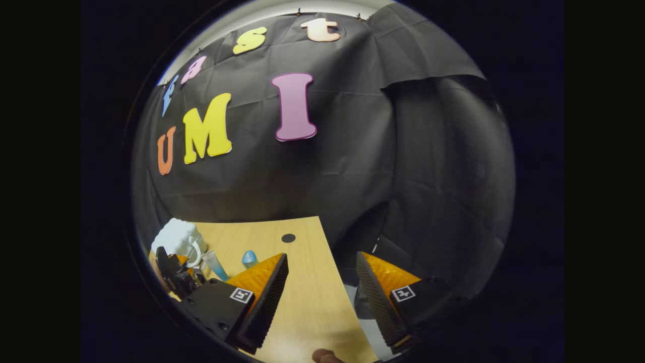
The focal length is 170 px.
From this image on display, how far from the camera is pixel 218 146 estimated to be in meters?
0.540

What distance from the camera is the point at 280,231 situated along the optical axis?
1.964 ft

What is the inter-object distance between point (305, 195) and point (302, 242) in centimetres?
22.9

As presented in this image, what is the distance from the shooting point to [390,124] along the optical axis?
24.42 inches

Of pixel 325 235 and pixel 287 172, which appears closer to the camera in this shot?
pixel 287 172

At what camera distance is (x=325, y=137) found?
1.973ft

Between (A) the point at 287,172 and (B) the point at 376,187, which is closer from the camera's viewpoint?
(A) the point at 287,172

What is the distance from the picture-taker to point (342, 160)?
0.648m

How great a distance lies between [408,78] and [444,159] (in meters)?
0.389

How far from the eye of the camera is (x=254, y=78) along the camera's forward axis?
0.470 m

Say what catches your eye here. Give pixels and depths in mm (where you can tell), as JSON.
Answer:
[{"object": "suitcase", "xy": [176, 236]}, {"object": "black cloth wall", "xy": [352, 166], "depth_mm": 660}]

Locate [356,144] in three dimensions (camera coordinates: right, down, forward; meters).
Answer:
(0.134, -0.190, 0.635)

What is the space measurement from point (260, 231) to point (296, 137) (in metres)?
0.457

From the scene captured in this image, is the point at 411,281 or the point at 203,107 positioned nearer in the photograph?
the point at 411,281

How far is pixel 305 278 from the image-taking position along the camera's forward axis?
0.365 metres

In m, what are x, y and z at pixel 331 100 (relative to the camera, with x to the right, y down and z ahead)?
(0.029, -0.386, 0.554)

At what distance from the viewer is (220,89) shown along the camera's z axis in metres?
0.458

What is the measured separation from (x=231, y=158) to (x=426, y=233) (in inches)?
35.42
